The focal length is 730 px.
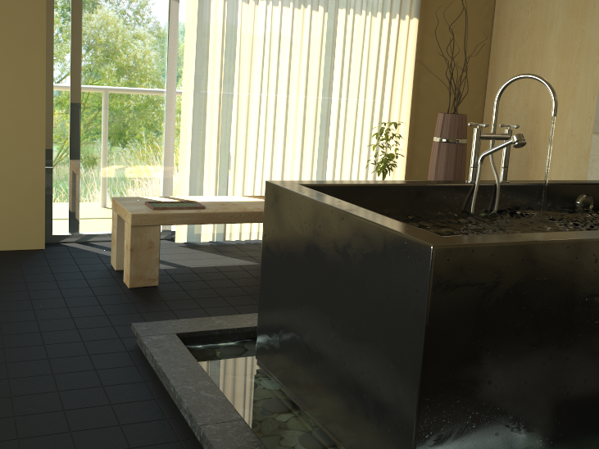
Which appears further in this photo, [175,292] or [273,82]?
[273,82]

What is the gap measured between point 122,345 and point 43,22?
222 cm

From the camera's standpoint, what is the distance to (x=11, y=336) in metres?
3.02

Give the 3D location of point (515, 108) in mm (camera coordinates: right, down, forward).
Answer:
(1589, -857, 5397)

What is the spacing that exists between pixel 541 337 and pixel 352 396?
0.56 m

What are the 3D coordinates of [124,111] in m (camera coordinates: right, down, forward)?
(-1.14, -0.74, 4.70)

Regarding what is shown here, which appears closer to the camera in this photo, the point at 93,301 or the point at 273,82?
the point at 93,301

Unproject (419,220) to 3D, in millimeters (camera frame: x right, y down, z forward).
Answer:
(443, -14, 2714)

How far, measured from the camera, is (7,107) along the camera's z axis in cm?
423

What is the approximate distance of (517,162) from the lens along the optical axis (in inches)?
212

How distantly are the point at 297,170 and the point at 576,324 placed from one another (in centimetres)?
323

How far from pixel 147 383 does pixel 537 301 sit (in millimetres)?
1437

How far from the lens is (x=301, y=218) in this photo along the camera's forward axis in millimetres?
2445

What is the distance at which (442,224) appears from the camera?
269 centimetres

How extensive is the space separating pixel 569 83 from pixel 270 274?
3153 mm

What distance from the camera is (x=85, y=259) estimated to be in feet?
14.2

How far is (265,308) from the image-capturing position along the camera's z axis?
2745mm

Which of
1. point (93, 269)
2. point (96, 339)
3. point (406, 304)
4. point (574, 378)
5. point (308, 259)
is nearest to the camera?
point (406, 304)

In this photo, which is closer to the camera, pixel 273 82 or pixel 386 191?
pixel 386 191

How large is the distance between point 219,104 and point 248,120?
0.24 metres

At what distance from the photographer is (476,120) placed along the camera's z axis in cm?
570

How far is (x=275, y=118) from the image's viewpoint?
16.2ft

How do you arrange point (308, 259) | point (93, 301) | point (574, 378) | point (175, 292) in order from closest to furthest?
1. point (574, 378)
2. point (308, 259)
3. point (93, 301)
4. point (175, 292)
